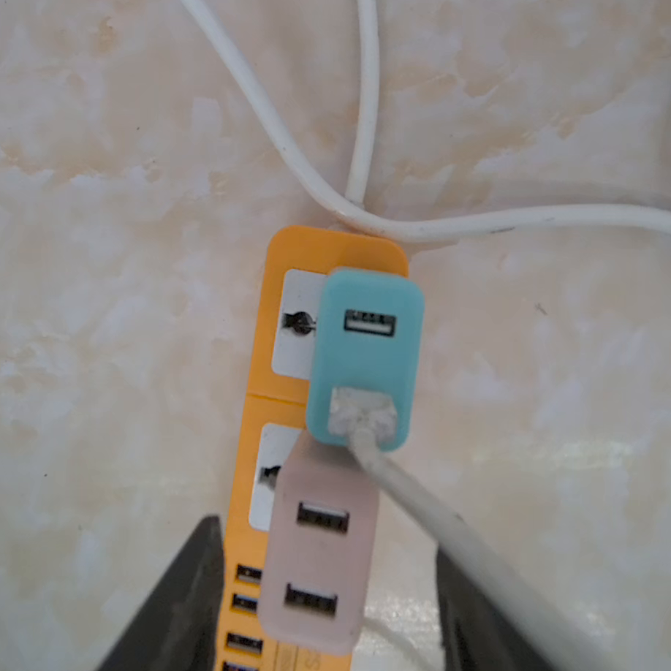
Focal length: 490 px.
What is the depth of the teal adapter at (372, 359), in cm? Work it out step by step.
Real span ~ 2.6 cm
Endpoints: (314, 352), (416, 365)
Apparent span = sqrt((416 - 314)**2 + (365 - 352)**2) = 103 px
Distance from the camera = focal length * real span / apparent span = 490 * 2.6 / 103 = 12.4 cm
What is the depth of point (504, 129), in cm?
19.0
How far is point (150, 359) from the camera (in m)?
0.201
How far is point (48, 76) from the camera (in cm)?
20.7
